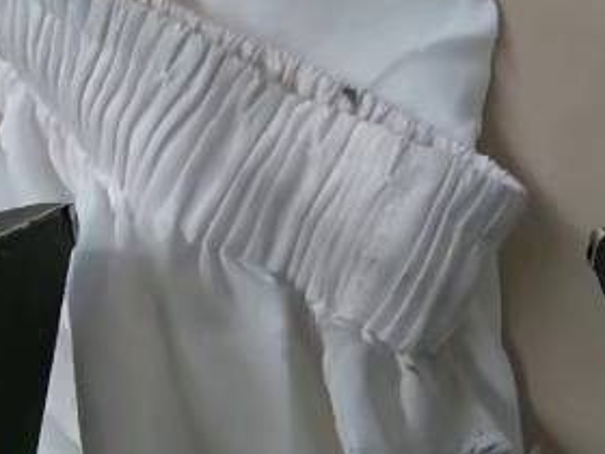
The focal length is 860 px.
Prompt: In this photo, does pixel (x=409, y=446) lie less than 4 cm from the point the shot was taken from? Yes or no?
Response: no

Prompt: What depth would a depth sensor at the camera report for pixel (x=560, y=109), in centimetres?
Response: about 11.6 cm

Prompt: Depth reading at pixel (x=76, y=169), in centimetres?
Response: about 10.5 cm

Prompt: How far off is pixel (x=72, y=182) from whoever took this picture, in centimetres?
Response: about 10.6 cm

